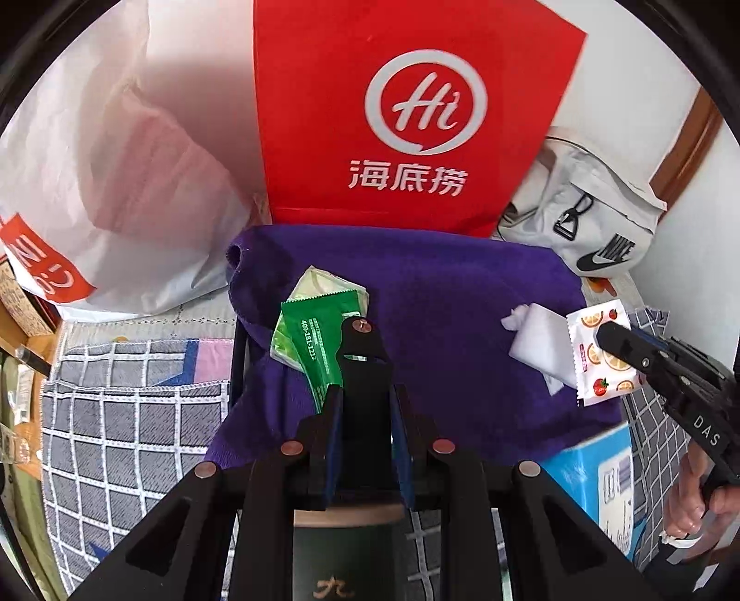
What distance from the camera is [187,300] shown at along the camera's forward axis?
0.21 m

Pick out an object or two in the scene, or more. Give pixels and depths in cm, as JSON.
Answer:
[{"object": "green foil sachet", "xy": [315, 351], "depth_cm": 18.2}]

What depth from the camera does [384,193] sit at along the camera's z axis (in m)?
0.22

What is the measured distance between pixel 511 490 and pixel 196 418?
0.21 metres

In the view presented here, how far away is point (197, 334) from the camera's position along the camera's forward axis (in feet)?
0.69

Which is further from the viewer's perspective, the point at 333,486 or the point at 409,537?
the point at 409,537

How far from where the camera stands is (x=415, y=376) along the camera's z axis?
218 millimetres

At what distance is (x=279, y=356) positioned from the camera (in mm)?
185

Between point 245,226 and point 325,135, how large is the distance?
11.2 centimetres

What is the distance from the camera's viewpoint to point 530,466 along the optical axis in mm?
65

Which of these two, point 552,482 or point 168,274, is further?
point 168,274

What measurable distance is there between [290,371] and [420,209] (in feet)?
0.57

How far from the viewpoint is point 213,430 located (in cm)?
17.6

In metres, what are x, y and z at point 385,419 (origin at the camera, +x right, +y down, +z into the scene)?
(0.009, 0.043, 0.119)

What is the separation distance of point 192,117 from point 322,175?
164 millimetres

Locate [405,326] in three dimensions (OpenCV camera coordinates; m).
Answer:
(0.034, 0.004, 0.238)

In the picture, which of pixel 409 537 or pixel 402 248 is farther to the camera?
pixel 402 248

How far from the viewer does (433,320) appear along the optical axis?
0.24 metres
